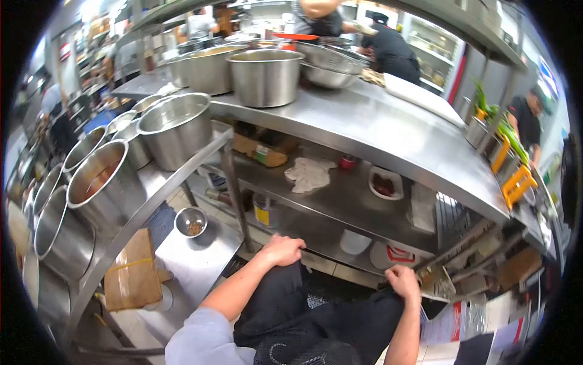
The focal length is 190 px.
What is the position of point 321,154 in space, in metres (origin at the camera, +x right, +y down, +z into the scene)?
(0.127, -0.110, 0.772)

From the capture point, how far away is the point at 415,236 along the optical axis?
0.544 m

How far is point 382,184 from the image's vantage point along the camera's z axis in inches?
26.53

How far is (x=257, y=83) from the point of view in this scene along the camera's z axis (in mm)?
368

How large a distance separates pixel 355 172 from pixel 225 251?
0.671 meters

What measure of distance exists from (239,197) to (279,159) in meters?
0.215

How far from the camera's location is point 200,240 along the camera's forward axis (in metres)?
0.808

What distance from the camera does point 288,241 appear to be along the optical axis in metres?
0.480

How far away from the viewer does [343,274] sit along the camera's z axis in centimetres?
92.9

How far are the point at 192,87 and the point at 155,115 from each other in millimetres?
160

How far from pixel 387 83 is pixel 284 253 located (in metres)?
0.783

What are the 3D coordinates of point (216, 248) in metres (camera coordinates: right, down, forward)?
(-0.351, 0.319, 0.791)

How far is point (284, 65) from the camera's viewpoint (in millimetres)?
351

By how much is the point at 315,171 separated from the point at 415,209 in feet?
1.391

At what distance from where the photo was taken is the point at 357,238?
0.714m

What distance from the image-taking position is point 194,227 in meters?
0.819

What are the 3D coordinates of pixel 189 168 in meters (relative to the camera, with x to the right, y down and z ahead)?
(-0.203, -0.025, 0.334)

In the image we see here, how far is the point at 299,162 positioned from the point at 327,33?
36.57 inches
